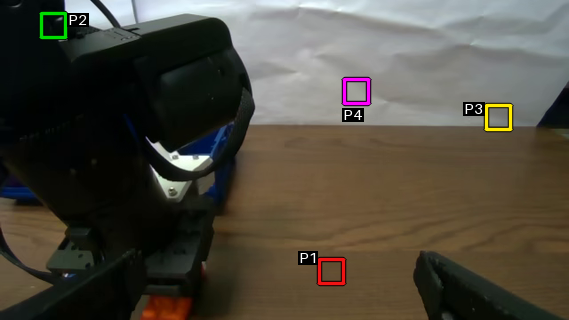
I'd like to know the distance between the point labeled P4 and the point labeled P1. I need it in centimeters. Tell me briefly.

~38.1 centimeters

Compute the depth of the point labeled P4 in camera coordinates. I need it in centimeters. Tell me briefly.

I'd estimate 56.8 centimeters.

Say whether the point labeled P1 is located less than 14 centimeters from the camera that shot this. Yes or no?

No

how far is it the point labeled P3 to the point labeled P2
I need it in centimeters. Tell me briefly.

About 72.2 centimeters, straight-line.

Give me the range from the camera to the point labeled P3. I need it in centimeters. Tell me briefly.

Close to 59.6 centimeters.

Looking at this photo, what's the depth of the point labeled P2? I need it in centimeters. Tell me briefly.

Depth: 12.6 centimeters.

